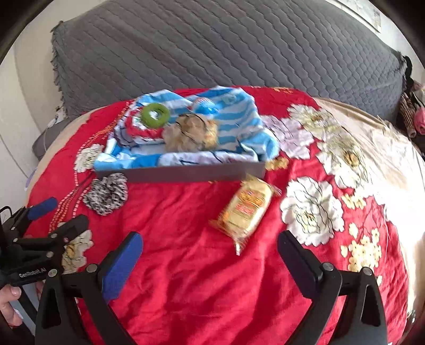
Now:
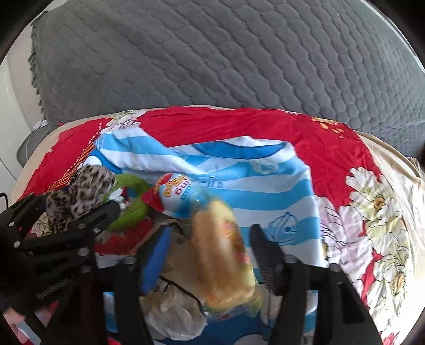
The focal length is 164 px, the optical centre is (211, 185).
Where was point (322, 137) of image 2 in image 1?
[273, 94]
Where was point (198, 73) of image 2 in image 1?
[192, 69]
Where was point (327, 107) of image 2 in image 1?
[284, 82]
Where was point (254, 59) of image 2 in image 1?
[227, 57]
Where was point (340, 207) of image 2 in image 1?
[282, 118]
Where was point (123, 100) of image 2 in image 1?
[140, 90]
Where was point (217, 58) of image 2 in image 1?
[204, 59]
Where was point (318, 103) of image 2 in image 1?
[276, 80]
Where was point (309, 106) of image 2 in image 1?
[269, 82]
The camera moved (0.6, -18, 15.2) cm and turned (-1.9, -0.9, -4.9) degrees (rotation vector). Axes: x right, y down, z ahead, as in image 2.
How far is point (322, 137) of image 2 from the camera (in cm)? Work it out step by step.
Same point in image 1: (273, 94)
Lens distortion: too large to triangulate
Estimated depth: about 24.6 cm
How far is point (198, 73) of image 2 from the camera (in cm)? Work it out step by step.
Same point in image 1: (192, 69)
Lens distortion: too large to triangulate
Estimated depth: about 32.6 cm
